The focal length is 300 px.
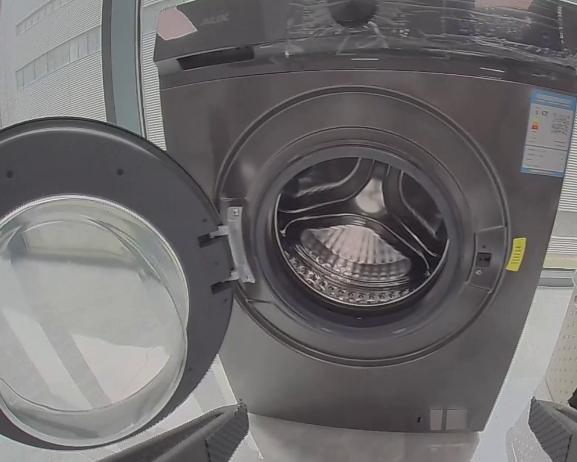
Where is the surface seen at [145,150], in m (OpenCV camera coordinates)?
(-0.177, -0.098, 0.367)

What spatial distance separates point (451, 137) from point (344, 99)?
143mm

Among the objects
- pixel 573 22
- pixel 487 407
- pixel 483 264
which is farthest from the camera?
pixel 487 407

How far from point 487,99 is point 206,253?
422mm

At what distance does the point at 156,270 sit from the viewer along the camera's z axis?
0.366 m

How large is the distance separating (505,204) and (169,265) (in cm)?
45.6

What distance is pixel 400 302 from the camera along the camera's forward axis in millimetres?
500

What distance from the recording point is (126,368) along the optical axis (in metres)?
0.378

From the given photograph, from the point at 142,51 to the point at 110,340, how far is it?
1.374 meters

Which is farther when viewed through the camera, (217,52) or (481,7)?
(217,52)

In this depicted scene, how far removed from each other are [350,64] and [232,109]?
16.7 centimetres

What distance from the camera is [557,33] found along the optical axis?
22.4 centimetres

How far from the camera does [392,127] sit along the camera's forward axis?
1.160 ft

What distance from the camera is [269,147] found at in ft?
1.368

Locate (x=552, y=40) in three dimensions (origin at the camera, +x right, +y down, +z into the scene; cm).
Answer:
(28.6, -23.8, 22.9)

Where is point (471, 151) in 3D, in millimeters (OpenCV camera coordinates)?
(222, -105, 324)

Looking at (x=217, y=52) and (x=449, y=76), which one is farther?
(x=217, y=52)

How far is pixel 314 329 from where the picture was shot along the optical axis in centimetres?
51.3

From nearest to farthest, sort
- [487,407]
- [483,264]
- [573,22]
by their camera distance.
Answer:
1. [573,22]
2. [483,264]
3. [487,407]

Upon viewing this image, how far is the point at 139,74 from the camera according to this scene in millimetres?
1279

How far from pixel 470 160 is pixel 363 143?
5.54 inches

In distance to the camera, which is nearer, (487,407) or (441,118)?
(441,118)

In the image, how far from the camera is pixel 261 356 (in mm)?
576
